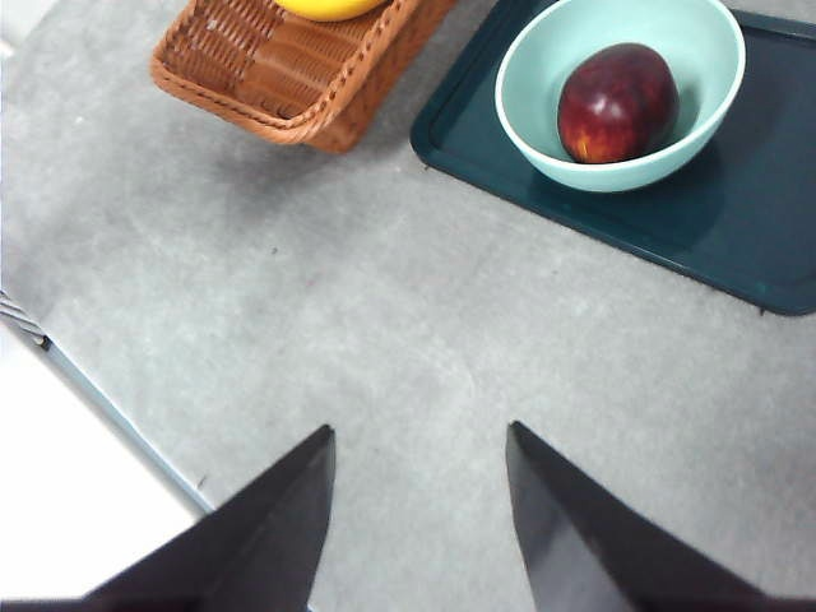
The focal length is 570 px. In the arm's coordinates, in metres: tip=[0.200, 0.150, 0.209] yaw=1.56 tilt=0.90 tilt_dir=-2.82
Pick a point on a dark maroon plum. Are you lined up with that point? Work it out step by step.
Dark maroon plum: at (617, 101)
Going straight down, the gripper lands at: (566, 528)
Gap right in the image ~ 0.057 m
Gap up in the image ~ 0.191 m
Image right, in the arm's axes = (cos(yaw), sin(yaw)) = (cos(1.56), sin(1.56)) = (0.011, 1.000)
Image up, in the arm's axes = (-sin(yaw), cos(yaw)) = (-1.000, 0.011)
Move = gap right * image right + gap up * image up = 0.057 * (0.011, 1.000) + 0.191 * (-1.000, 0.011) = (-0.190, 0.059) m
New position = tip + move = (0.200, 0.150) + (-0.190, 0.059) = (0.010, 0.209) m
Length of the move = sqrt((-0.190)**2 + 0.059**2) = 0.199 m
Lined up (within 0.02 m)? 0.199 >= 0.02, so no
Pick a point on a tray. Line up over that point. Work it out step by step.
Tray: at (752, 228)
Going straight down, the gripper lands at: (566, 528)
Gap right in the image ~ 0.111 m
Gap up in the image ~ 0.139 m
Image right, in the arm's axes = (cos(yaw), sin(yaw)) = (cos(1.56), sin(1.56)) = (0.011, 1.000)
Image up, in the arm's axes = (-sin(yaw), cos(yaw)) = (-1.000, 0.011)
Move = gap right * image right + gap up * image up = 0.111 * (0.011, 1.000) + 0.139 * (-1.000, 0.011) = (-0.138, 0.113) m
New position = tip + move = (0.200, 0.150) + (-0.138, 0.113) = (0.062, 0.263) m
Length of the move = sqrt((-0.138)**2 + 0.113**2) = 0.178 m
Lined up already (within 0.02 m)? 0.178 >= 0.02, so no
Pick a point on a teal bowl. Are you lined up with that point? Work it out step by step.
Teal bowl: at (612, 166)
Going straight down, the gripper lands at: (566, 528)
Gap right in the image ~ 0.049 m
Gap up in the image ~ 0.153 m
Image right, in the arm's axes = (cos(yaw), sin(yaw)) = (cos(1.56), sin(1.56)) = (0.011, 1.000)
Image up, in the arm's axes = (-sin(yaw), cos(yaw)) = (-1.000, 0.011)
Move = gap right * image right + gap up * image up = 0.049 * (0.011, 1.000) + 0.153 * (-1.000, 0.011) = (-0.152, 0.051) m
New position = tip + move = (0.200, 0.150) + (-0.152, 0.051) = (0.048, 0.201) m
Length of the move = sqrt((-0.152)**2 + 0.051**2) = 0.160 m
Lined up (within 0.02 m)? 0.160 >= 0.02, so no
